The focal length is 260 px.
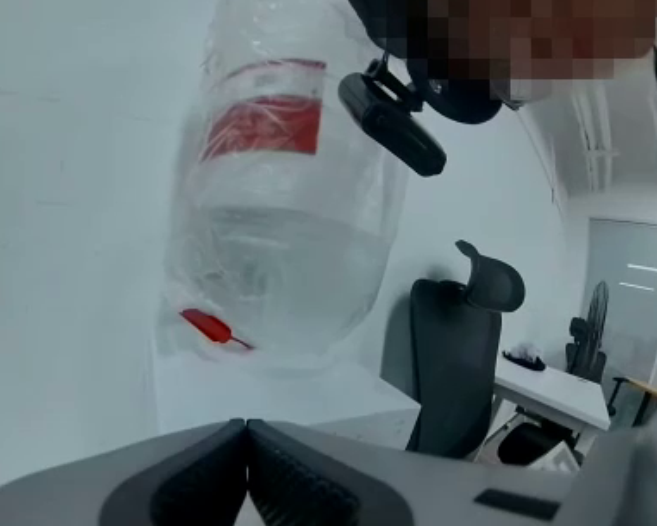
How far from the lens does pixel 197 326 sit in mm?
220

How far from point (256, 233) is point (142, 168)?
246mm

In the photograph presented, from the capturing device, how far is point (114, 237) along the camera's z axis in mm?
281

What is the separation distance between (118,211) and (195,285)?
0.673 feet

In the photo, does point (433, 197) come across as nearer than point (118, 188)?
No

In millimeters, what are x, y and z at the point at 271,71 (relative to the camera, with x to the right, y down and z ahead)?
(-39, -170, 204)

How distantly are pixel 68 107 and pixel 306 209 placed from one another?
0.379 meters

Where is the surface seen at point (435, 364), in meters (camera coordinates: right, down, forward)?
(0.273, 0.240, 0.628)

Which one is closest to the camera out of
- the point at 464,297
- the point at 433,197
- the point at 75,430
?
the point at 75,430

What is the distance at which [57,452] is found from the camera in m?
0.204

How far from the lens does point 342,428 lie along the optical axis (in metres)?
0.210

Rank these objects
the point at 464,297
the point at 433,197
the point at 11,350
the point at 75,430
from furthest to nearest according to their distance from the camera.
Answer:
the point at 433,197
the point at 464,297
the point at 75,430
the point at 11,350

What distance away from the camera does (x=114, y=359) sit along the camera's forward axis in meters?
0.280

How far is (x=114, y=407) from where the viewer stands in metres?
0.276

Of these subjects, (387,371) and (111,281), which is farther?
(387,371)

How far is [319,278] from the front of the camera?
22.9cm

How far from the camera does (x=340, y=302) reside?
0.249m

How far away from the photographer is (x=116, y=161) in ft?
0.898

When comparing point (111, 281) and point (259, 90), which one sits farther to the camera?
point (111, 281)

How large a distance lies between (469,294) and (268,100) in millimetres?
587

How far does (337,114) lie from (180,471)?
257 millimetres

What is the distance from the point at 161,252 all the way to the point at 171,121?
7.94 inches

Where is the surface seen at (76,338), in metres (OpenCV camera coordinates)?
(-0.352, 0.104, 0.245)
